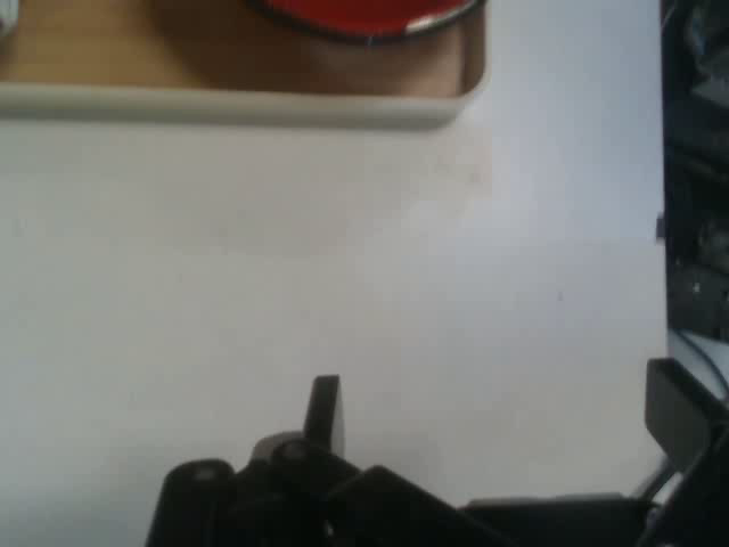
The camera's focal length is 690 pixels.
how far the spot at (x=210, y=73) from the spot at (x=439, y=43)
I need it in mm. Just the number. 113
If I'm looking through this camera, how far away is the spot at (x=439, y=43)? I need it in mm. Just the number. 344
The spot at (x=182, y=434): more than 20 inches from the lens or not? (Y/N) N
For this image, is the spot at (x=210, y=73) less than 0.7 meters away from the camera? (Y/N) Y
